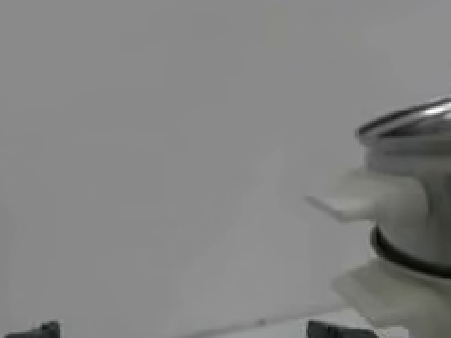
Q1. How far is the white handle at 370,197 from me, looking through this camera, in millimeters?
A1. 322 mm

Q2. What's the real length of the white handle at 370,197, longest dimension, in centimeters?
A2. 7 cm

